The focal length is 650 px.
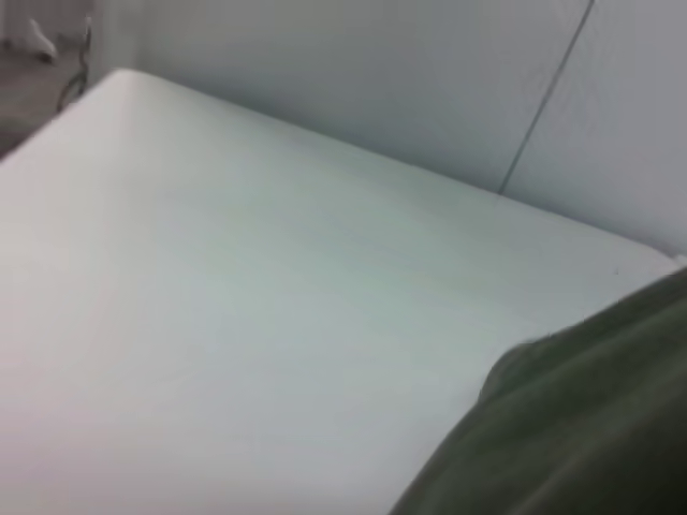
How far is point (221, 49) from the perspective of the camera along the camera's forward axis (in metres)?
0.619

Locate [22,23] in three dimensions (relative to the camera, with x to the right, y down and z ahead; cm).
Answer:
(-134.0, -96.9, 268.2)

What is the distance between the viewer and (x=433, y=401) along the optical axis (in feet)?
1.052

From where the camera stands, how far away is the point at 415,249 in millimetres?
481

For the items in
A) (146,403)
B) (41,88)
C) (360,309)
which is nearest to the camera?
(146,403)

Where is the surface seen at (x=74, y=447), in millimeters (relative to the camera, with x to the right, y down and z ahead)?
(-94, 64, 224)

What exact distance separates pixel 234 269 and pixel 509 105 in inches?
15.32

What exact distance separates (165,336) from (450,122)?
17.29 inches

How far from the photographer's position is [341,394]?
0.300 metres

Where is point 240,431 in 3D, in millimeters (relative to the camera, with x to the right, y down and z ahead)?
(-43, 68, 257)

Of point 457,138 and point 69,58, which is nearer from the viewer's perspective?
point 457,138

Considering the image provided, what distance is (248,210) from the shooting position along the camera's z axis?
1.430ft

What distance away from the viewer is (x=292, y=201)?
0.477 meters

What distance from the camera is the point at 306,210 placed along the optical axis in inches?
18.54

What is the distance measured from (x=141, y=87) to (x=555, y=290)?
391mm

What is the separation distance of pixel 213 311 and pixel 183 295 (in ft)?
0.058

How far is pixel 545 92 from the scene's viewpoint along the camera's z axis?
63.4 cm

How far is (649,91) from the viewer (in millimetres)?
630

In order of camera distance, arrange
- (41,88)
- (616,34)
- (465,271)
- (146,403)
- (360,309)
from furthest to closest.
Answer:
(41,88)
(616,34)
(465,271)
(360,309)
(146,403)

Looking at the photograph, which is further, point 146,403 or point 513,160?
point 513,160

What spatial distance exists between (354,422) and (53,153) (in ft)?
0.850

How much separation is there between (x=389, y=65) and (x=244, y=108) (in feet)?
0.478
